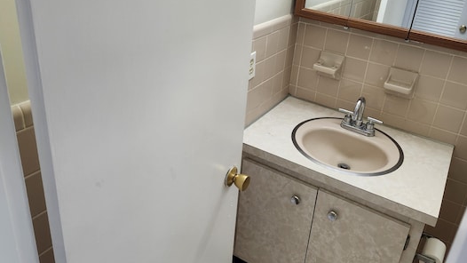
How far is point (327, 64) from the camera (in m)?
1.650
